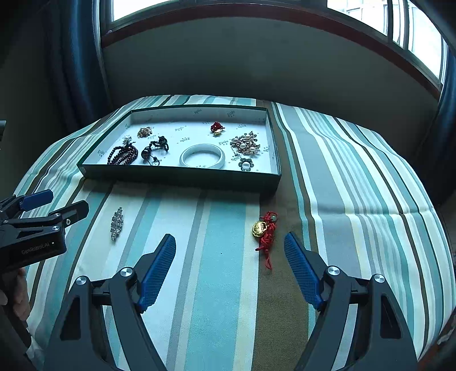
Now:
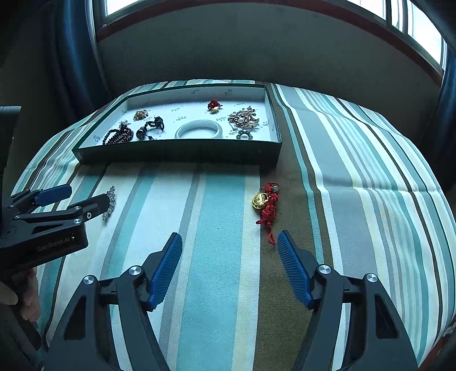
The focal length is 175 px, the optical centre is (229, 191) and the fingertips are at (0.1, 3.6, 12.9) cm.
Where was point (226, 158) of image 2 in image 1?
[229, 187]
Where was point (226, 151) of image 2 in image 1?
[229, 181]
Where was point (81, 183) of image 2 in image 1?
[87, 199]
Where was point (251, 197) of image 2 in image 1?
[251, 225]
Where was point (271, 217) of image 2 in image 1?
[269, 245]
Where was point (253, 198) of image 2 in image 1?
[253, 227]
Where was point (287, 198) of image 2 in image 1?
[284, 227]
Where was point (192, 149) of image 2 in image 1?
[197, 176]
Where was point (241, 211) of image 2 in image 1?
[242, 239]
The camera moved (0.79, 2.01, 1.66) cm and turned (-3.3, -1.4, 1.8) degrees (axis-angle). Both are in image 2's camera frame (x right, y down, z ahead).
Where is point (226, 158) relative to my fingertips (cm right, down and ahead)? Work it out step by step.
Same point in image 1: (229, 187)
Lens distortion: small
Without the rotation = (229, 187) rotated by (3.3, 1.4, -1.8) degrees = (233, 177)
Disparity in y = 177 − 158 = 19 px
Pixels from centre = 177 − 191 = -14 px
Depth = (focal length × move down − pixels from centre × move ahead) / disparity = (175 × 2.01 − (-14) × 1.66) / 19 = (351.75 − (-23.24)) / 19 = 374.99 / 19 = 19.7 cm
Right of the camera = (x − centre x) × depth / focal length = (226 − 229) × 19.7 / 175 = -0.3 cm
Down from the camera = (y − centre y) × depth / focal length = (158 − 191) × 19.7 / 175 = -3.7 cm
Offset = (right, down, depth) − fingertips = (-0.3, -3.7, 19.7) − (0.1, 3.6, 12.9) = (-0.4, -7.3, 6.8) cm
Is that point where the fingertips would close? no
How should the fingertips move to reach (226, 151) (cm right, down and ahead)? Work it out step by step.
Same point in image 1: (229, 181)
Lens distortion: small
Without the rotation = (229, 181) rotated by (3.3, 1.4, -1.8) degrees = (233, 171)
Disparity in y = 171 − 151 = 20 px
Pixels from centre = 171 − 191 = -20 px
Depth = (focal length × move down − pixels from centre × move ahead) / disparity = (175 × 2.01 − (-20) × 1.66) / 20 = (351.75 − (-33.2)) / 20 = 384.95 / 20 = 19.2 cm
Right of the camera = (x − centre x) × depth / focal length = (226 − 229) × 19.2 / 175 = -0.3 cm
Down from the camera = (y − centre y) × depth / focal length = (151 − 191) × 19.2 / 175 = -4.4 cm
Offset = (right, down, depth) − fingertips = (-0.3, -4.4, 19.2) − (0.1, 3.6, 12.9) = (-0.4, -8.0, 6.3) cm
Is that point where the fingertips would close? no
